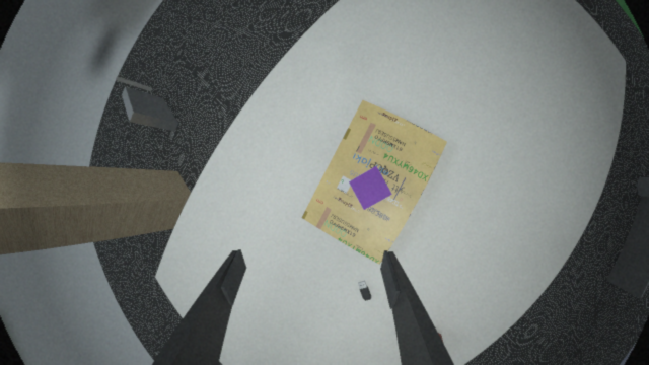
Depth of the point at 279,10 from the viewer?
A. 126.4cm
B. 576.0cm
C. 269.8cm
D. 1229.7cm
A
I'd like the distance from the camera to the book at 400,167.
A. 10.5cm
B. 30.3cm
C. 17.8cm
B
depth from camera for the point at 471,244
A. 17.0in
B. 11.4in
B
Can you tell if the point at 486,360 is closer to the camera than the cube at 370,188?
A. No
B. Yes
A
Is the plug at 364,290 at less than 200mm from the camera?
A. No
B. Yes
A
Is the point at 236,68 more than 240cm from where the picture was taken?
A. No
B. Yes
A
